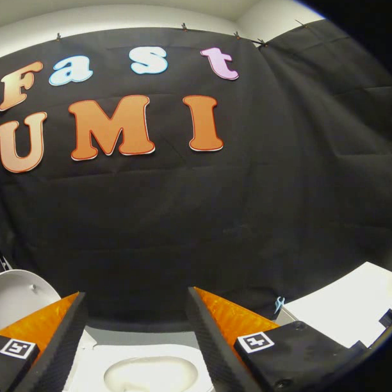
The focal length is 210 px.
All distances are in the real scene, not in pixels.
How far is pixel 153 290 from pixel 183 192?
0.625 m

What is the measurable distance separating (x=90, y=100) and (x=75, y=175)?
18.27 inches

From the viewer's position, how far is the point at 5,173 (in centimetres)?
77.7

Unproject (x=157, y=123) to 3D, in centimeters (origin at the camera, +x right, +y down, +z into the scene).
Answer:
(-16.6, -41.0, 96.4)

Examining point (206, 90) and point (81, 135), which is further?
point (206, 90)

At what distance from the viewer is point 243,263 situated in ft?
3.569

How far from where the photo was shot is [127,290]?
989mm

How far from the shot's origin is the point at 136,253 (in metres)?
0.972

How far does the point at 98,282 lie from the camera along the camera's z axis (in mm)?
957

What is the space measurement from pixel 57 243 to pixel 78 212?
0.244 m

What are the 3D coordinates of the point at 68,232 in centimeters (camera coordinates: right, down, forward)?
(-63.1, 21.1, 89.9)

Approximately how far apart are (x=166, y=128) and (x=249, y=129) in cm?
46.1

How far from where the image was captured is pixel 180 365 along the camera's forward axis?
0.434 meters

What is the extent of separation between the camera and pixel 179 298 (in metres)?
1.042

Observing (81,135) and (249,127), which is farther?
(249,127)

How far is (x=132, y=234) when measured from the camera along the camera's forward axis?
95.8 centimetres

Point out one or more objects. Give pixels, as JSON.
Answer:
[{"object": "toilet", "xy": [142, 382]}, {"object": "lid", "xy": [10, 300]}]

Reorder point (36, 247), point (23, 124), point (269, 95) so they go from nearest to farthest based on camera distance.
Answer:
point (23, 124) → point (36, 247) → point (269, 95)
